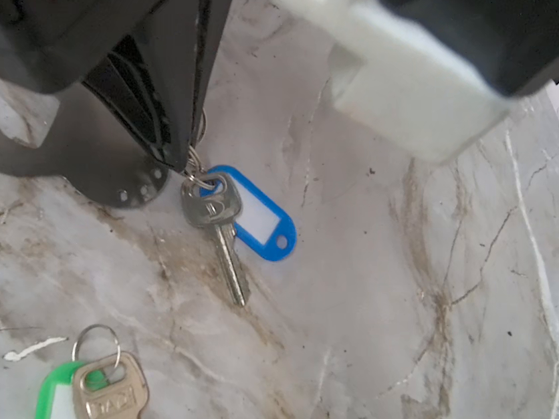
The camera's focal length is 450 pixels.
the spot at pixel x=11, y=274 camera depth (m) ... 0.14
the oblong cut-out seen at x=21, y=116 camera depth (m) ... 0.16
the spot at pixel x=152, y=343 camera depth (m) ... 0.16
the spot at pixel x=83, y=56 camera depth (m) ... 0.08
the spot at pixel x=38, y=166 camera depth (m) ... 0.16
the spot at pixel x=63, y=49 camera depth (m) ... 0.08
